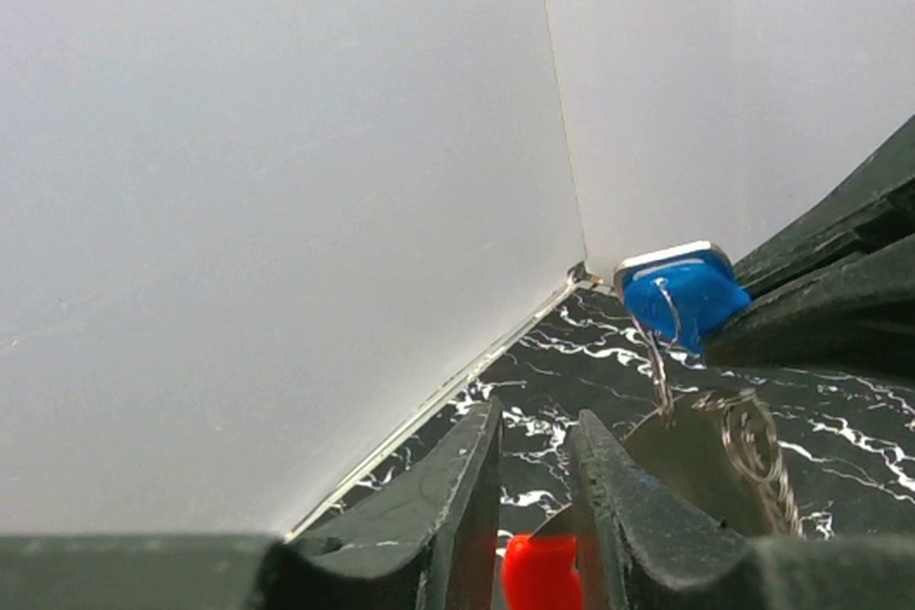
To line up with the blue-headed key, the gripper must shift right.
In the pointing direction, the distance still to close between the jaws and the blue-headed key is 0.7 inches.
